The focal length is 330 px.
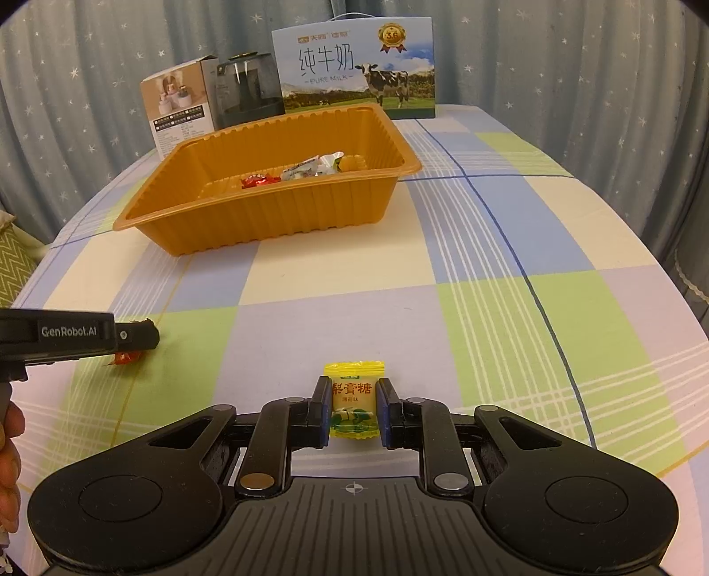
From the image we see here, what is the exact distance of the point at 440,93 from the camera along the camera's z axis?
65.2 centimetres

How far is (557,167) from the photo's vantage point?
36.2 centimetres

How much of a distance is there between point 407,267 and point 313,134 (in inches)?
9.63

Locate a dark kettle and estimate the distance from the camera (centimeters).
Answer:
(247, 89), 47.0 centimeters

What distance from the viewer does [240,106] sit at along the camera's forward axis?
48.8cm

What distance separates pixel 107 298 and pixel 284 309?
7.93 inches

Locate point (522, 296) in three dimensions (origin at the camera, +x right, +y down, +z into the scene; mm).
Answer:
(121, -7, 217)

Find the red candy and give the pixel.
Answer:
[125,356]

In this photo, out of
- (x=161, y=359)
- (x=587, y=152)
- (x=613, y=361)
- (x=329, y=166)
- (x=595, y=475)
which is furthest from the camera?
(x=587, y=152)

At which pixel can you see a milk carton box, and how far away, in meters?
(355, 70), 0.467 meters

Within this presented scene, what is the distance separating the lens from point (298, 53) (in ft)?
1.438

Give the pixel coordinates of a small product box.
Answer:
(182, 107)

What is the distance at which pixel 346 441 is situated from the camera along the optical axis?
16.2cm

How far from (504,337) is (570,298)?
0.239 feet

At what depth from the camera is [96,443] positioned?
16.1 centimetres

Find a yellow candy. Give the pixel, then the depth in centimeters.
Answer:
(353, 402), 13.3 centimeters

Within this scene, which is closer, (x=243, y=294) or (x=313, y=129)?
(x=243, y=294)

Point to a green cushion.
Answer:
[12, 270]

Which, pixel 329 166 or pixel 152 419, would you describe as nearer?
pixel 152 419

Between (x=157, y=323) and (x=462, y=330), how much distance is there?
0.230m

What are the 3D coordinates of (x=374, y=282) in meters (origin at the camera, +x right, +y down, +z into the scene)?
(0.015, -0.018, 0.242)

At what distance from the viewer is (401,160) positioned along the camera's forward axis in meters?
0.252

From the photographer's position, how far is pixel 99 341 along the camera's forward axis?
129mm
